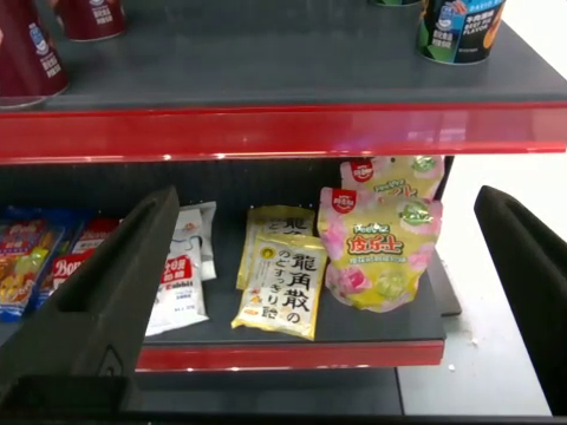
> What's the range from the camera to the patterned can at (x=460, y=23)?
12.2 in.
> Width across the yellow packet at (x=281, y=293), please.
4.7 in.
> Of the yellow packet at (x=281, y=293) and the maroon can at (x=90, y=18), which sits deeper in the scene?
The yellow packet.
